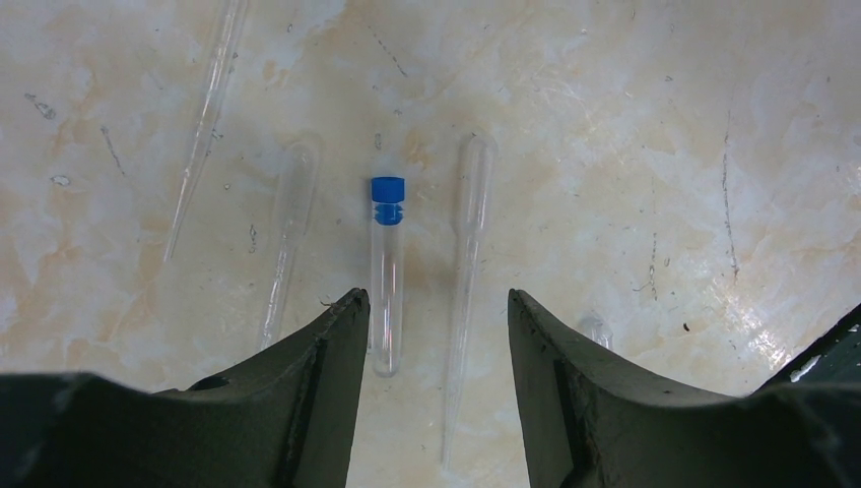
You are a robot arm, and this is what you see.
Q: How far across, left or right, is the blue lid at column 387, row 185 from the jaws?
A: left: 0.02 m
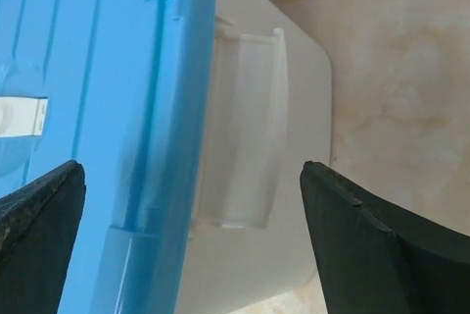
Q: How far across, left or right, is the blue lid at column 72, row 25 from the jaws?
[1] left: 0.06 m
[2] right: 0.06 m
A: [1] left: 0.06 m
